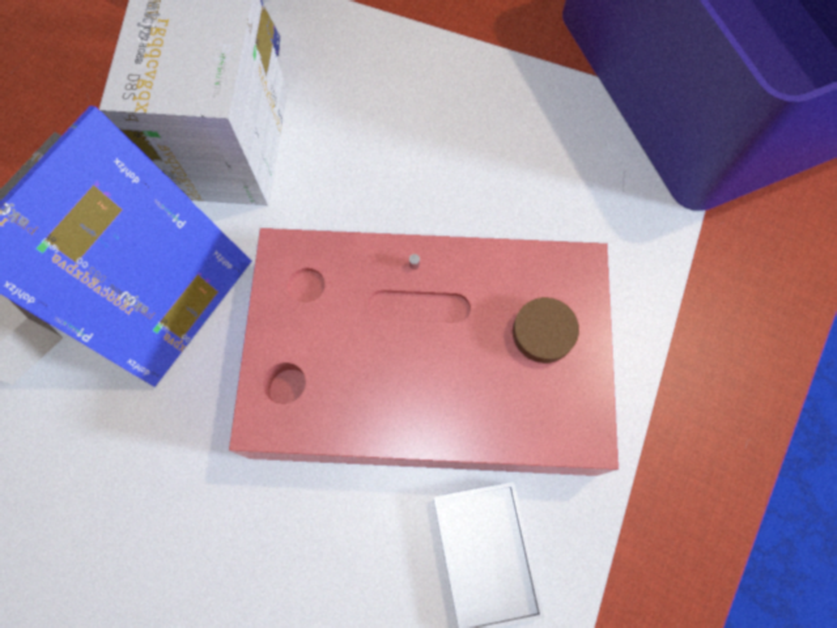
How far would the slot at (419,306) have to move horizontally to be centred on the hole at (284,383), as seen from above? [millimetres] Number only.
77
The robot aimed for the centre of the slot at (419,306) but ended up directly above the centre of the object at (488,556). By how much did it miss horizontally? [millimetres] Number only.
126
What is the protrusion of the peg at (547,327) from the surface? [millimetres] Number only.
10
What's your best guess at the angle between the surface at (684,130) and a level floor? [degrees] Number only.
90
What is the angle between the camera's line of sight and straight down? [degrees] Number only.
19
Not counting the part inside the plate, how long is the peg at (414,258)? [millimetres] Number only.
8
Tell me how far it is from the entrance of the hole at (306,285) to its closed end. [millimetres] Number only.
4
